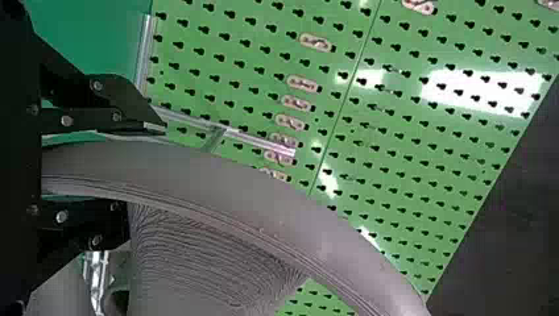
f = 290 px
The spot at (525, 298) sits 104.4 centimeters from the camera.
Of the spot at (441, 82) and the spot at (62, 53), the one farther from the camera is the spot at (441, 82).
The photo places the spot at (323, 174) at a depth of 77.7 centimeters.
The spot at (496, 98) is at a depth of 72.5 centimeters.
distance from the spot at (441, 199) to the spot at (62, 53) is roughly 92.4 centimeters
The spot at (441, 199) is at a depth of 81.0 centimeters.
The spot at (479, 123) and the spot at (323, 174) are 43.1 centimeters apart.
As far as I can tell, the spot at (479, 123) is 74.5 centimeters from the camera.
